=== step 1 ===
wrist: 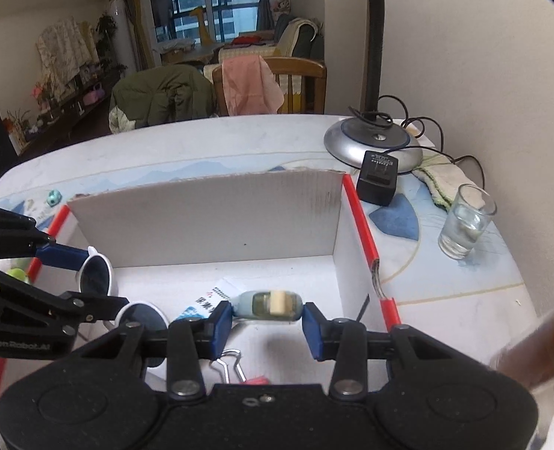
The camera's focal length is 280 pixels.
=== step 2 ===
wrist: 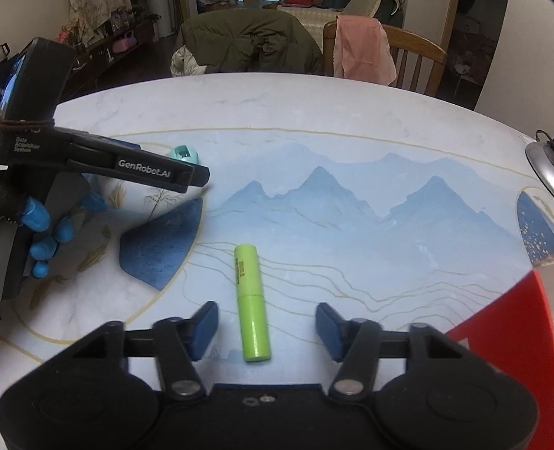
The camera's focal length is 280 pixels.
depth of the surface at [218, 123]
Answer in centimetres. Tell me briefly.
Close to 32 centimeters.
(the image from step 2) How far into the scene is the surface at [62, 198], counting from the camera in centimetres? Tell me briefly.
Close to 16 centimeters.
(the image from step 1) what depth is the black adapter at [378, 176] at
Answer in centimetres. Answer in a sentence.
The depth is 34 centimeters.
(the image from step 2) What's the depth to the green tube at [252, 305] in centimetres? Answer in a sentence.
That's 17 centimeters.
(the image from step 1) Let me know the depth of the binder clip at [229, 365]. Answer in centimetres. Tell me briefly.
Depth: 22 centimeters.
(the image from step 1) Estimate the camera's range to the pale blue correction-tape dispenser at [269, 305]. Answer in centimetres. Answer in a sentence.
Its depth is about 13 centimeters.
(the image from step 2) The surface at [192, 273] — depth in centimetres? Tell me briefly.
Looks like 20 centimeters.
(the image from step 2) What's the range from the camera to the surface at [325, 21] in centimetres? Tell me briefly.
184 centimeters.
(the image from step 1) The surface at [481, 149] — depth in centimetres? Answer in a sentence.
That's 42 centimeters.
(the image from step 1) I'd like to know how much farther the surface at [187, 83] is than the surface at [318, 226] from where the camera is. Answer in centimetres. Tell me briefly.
by 81 centimeters
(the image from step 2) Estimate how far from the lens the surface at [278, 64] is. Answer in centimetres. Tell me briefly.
Roughly 94 centimeters.
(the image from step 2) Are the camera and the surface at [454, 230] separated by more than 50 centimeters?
no
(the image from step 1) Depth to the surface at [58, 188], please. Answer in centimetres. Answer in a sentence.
It's about 45 centimeters away.
